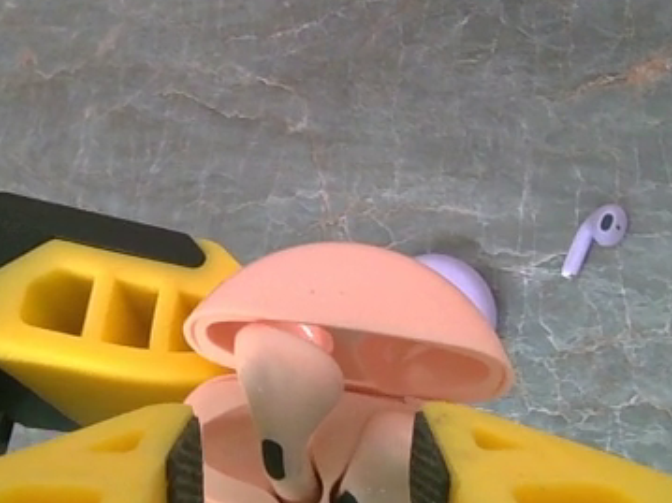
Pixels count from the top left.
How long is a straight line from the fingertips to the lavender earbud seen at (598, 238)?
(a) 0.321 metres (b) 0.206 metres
(b)
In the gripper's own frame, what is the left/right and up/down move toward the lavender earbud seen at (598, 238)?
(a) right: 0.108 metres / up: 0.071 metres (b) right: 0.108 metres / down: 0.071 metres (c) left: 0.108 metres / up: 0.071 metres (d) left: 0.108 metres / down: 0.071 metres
(b)
